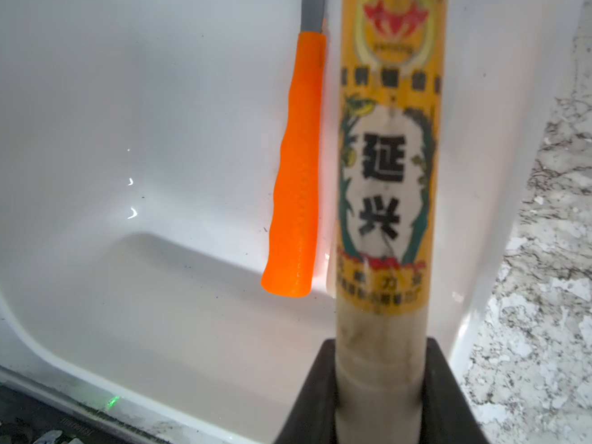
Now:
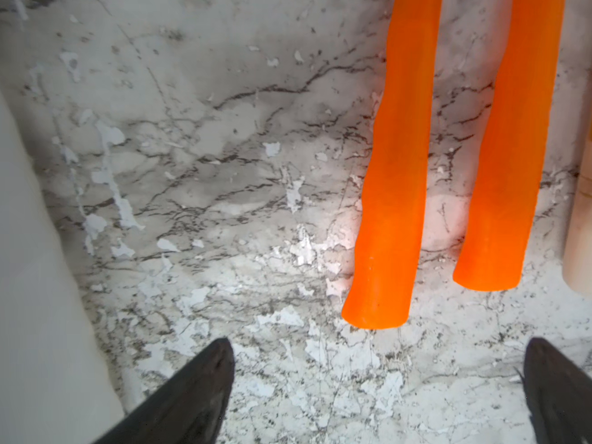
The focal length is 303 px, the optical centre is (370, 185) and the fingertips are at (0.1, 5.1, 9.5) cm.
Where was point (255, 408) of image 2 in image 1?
[505, 363]
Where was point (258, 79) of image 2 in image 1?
out of view
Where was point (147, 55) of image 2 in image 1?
[580, 51]
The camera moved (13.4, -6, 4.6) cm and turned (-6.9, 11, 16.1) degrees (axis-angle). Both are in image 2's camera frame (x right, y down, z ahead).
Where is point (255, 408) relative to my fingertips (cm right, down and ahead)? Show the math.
Match in image 1: (505, 363)
Lens distortion: small
With the camera's turn undone = (505, 363) rotated by (6.9, -11, -16.1) degrees = (469, 276)
Parallax in x = 469 - 255 = 214 px
Pixels from centre = 469 - 370 = 99 px
Depth = (focal length * move right - pixels from centre * move ahead) / parallax = (303 * 13.4 - 99 * 4.6) / 214 = (4060.2 - 455.4) / 214 = 3604.8 / 214 = 16.8 cm
Right of the camera ~ -6.4 cm
Down from the camera ~ 11.6 cm
Offset = (right, down, depth) - fingertips = (-6.4, 11.6, 16.8) - (0.1, 5.1, 9.5) = (-6.5, 6.5, 7.3) cm
Between the fingers? no
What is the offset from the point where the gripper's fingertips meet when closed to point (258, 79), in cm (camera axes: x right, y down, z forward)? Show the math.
Match in image 1: out of view, so can't triangulate
Depth ~ 11.7 cm
Right of the camera ~ -4.3 cm
Down from the camera ~ -3.8 cm
Offset = (right, down, depth) - fingertips = (-4.3, -3.8, 11.7) - (0.1, 5.1, 9.5) = (-4.4, -8.9, 2.2) cm
Between the fingers? no
